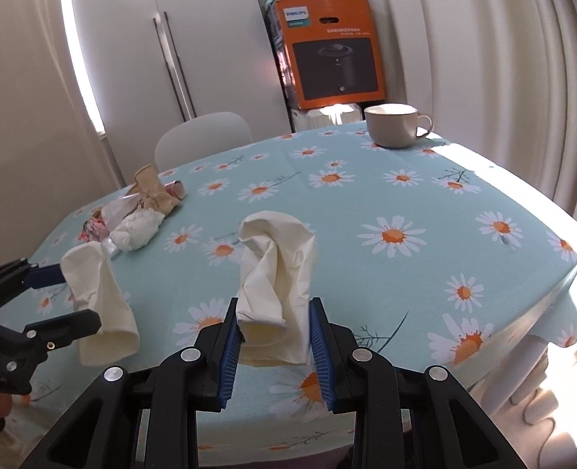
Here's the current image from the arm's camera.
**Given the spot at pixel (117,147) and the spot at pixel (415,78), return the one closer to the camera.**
the spot at pixel (415,78)

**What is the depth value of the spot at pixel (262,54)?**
around 109.6 centimetres

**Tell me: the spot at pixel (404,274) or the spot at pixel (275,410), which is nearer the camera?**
the spot at pixel (275,410)

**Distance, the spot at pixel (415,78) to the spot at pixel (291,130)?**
around 72.8 centimetres

